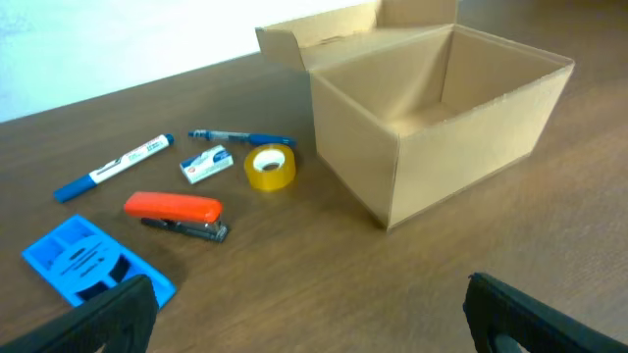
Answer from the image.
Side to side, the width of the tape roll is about 52 mm.
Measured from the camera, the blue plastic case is 254 mm away.
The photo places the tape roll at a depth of 341 mm.
